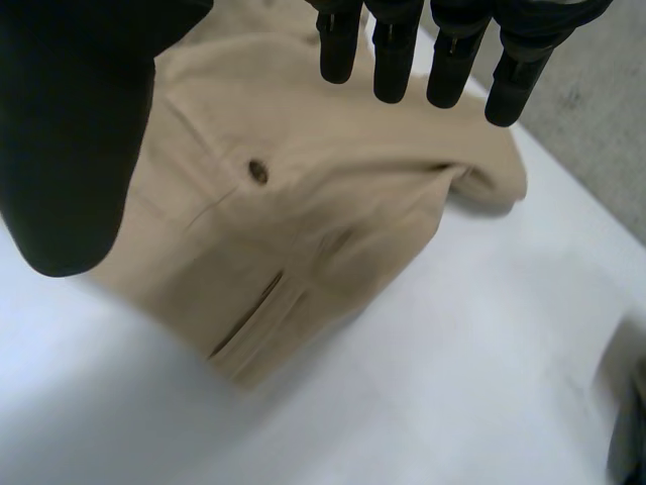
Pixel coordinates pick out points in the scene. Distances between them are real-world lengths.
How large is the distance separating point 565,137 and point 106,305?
66.8 centimetres

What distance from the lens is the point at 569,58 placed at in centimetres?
57.4

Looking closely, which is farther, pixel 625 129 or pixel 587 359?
pixel 625 129

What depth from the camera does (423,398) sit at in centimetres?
24.9

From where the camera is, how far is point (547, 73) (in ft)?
1.974

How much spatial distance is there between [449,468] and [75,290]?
0.744 ft

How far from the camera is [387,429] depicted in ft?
0.743

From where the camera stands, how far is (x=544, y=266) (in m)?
0.397

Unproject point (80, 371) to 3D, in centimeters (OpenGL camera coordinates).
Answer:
(-10.7, -5.9, -17.7)

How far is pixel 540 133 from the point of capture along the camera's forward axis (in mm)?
633

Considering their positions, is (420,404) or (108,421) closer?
(108,421)

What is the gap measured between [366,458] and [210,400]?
0.090 metres

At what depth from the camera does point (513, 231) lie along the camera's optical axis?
1.325 feet

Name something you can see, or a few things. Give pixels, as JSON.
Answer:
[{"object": "pocket slit", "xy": [247, 314]}]

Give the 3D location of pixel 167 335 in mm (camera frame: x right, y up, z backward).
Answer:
(-77, -49, -201)

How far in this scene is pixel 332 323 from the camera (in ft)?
0.789

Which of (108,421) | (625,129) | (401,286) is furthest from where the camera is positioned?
(625,129)

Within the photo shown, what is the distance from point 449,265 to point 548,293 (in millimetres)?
125
